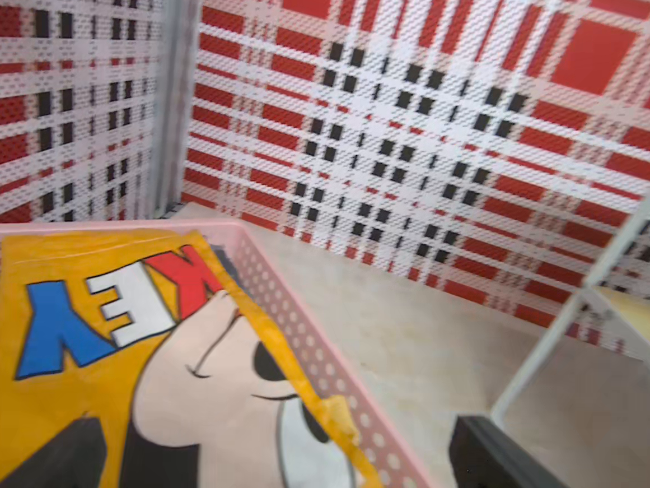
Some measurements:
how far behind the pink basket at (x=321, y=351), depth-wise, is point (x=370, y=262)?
35.1 cm.
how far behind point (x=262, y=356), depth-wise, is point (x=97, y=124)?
16.0 cm.
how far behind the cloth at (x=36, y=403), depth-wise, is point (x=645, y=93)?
32.6 cm.
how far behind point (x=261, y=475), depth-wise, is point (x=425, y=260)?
44.6 cm.
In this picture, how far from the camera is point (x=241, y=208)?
65.1 cm.
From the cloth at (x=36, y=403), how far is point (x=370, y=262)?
53.1 cm.
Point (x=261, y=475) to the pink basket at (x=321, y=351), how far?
11.6 cm.
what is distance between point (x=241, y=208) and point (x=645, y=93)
57.1 cm.
